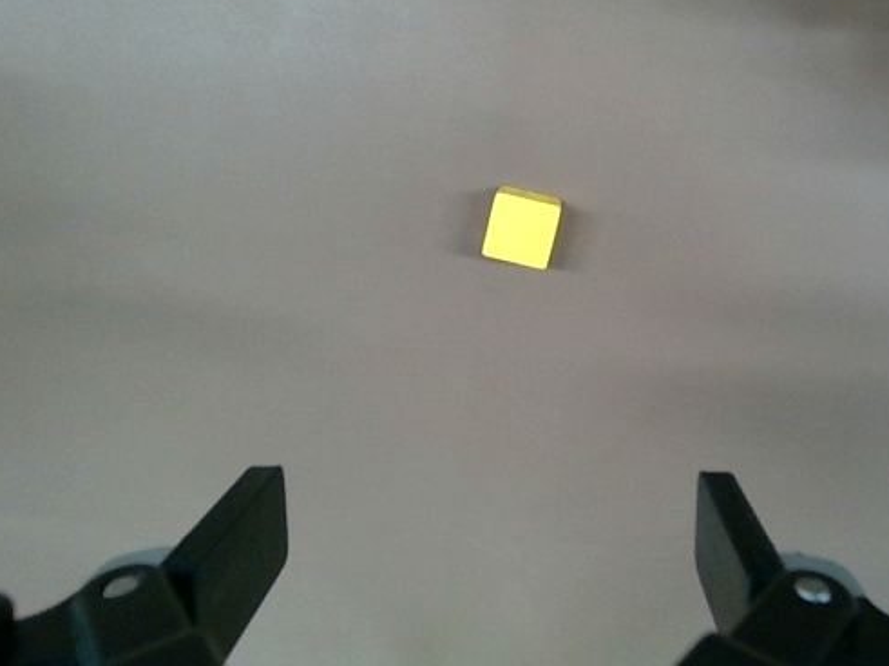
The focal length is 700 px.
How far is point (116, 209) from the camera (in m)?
0.577
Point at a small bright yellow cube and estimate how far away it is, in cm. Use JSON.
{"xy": [525, 218], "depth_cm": 51.9}
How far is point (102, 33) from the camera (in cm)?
55.2
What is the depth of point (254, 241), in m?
0.578
